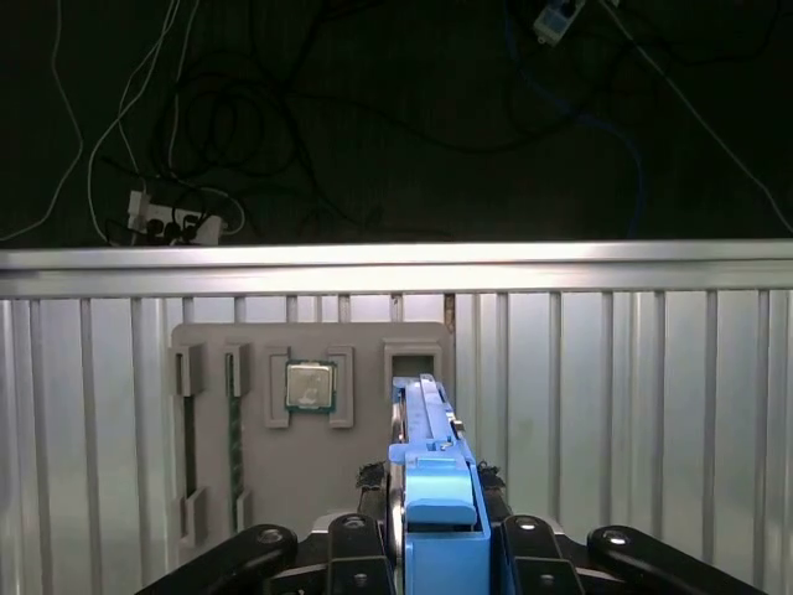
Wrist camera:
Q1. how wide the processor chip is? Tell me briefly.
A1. The processor chip measures 0.034 m across.

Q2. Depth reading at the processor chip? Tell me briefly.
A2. Relative to the camera, the processor chip sits at a depth of 0.350 m.

